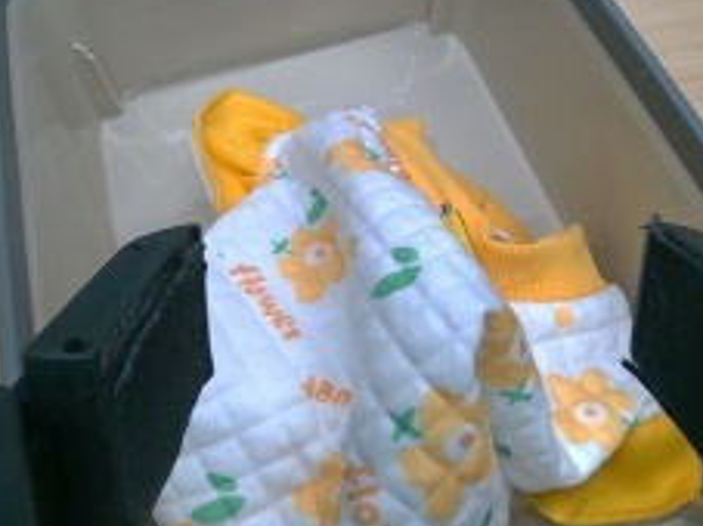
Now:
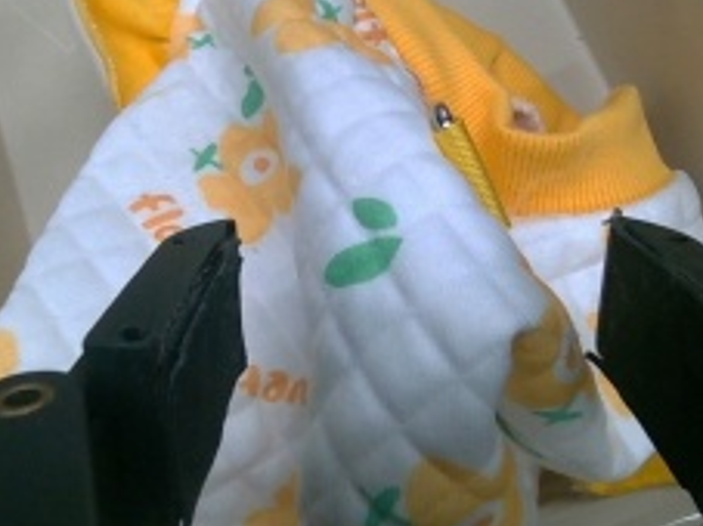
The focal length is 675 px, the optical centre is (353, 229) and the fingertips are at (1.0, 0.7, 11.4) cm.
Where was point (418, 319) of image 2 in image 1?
[430, 306]
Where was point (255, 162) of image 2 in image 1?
[315, 251]
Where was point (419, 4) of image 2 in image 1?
[431, 163]
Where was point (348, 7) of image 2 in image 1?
[385, 156]
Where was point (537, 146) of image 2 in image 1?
[509, 252]
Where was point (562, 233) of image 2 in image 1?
[527, 312]
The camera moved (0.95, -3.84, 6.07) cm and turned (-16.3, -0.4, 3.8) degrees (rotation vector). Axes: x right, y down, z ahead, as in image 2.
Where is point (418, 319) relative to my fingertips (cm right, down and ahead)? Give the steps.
In image 1: (430, 306)
Lens distortion: small
Without the rotation = (430, 306) rotated by (16.3, 0.4, -3.8) degrees = (434, 107)
Shift in y = 107 - 319 = -212 px
Pixels from centre = 107 - 229 = -122 px
Depth = (focal length * move down - pixels from centre * move ahead) / shift = (675 * (-3.84) - (-122) * 6.07) / (-212) = (-2592 - (-740.54)) / (-212) = -1851.46 / (-212) = 8.7 cm
Right of the camera = (x - centre x) * depth / focal length = (418 - 353) * 8.7 / 675 = 0.8 cm
Down from the camera = (y - centre y) * depth / focal length = (319 - 229) * 8.7 / 675 = 1.2 cm
Offset = (right, down, depth) - fingertips = (0.8, 1.2, 8.7) - (1.0, 0.7, 11.4) = (-0.2, 0.5, -2.7) cm
Is that point where the fingertips would close? maybe
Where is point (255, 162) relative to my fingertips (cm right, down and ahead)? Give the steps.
In image 1: (315, 251)
Lens distortion: small
Without the rotation = (315, 251) rotated by (16.3, 0.4, -3.8) degrees = (314, 58)
Shift in y = 58 - 162 = -104 px
Pixels from centre = 58 - 229 = -171 px
Depth = (focal length * move down - pixels from centre * move ahead) / shift = (675 * (-3.84) - (-171) * 6.07) / (-104) = (-2592 - (-1037.97)) / (-104) = -1554.03 / (-104) = 14.9 cm
Right of the camera = (x - centre x) * depth / focal length = (255 - 353) * 14.9 / 675 = -2.2 cm
Down from the camera = (y - centre y) * depth / focal length = (162 - 229) * 14.9 / 675 = -1.5 cm
Offset = (right, down, depth) - fingertips = (-2.2, -1.5, 14.9) - (1.0, 0.7, 11.4) = (-3.2, -2.2, 3.5) cm
Is that point where the fingertips would close? no
